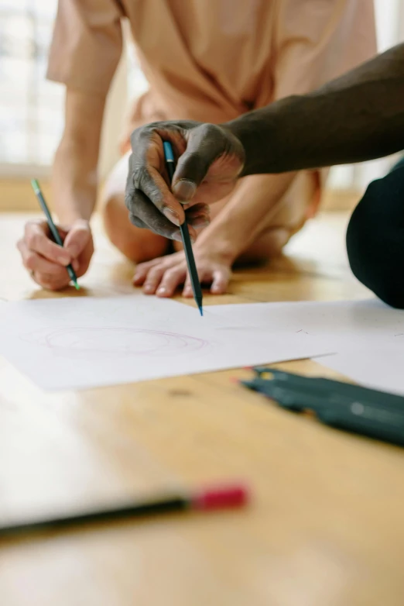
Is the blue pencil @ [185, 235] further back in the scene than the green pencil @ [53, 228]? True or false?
false
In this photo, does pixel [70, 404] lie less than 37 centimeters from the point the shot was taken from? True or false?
false
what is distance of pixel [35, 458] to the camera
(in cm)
71.3 centimeters
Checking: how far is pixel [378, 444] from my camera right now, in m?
0.734 meters
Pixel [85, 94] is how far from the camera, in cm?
147.4 centimeters
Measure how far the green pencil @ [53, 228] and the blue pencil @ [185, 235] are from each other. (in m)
0.264 meters
